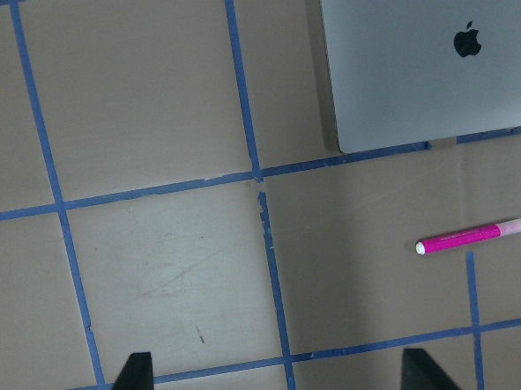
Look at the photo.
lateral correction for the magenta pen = Right
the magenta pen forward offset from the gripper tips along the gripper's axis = 32.8 cm
